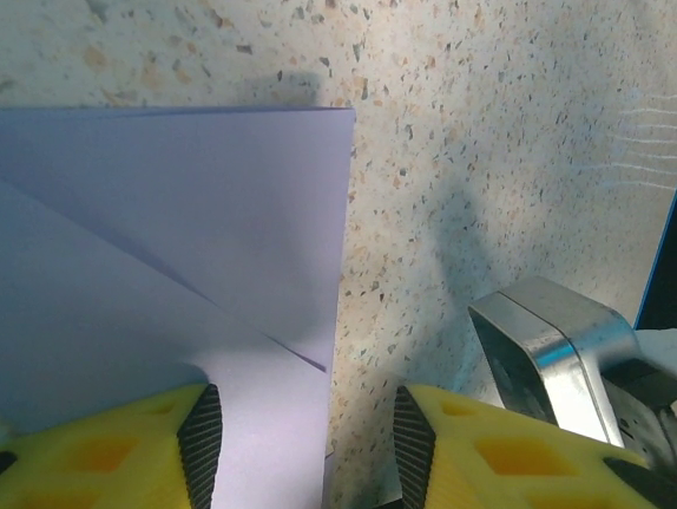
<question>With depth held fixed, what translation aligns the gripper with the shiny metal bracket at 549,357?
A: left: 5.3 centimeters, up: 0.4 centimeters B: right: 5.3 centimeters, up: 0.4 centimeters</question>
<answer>B</answer>
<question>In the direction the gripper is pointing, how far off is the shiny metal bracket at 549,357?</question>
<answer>1.1 centimeters</answer>
